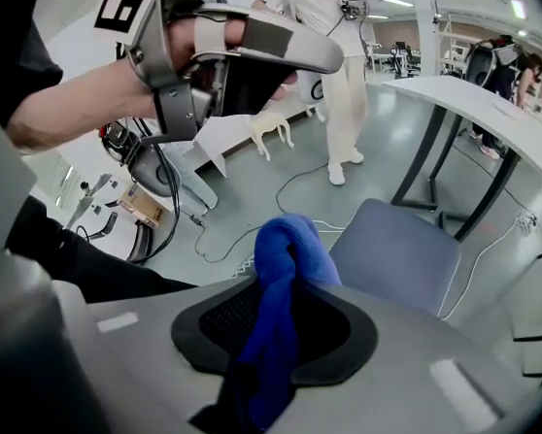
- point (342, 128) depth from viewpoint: 0.82 m
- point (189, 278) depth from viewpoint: 1.23 m
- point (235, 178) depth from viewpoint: 1.78 m
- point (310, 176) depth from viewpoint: 1.30 m
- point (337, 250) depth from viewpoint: 0.45 m
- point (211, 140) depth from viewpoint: 1.89 m
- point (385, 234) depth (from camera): 0.40 m
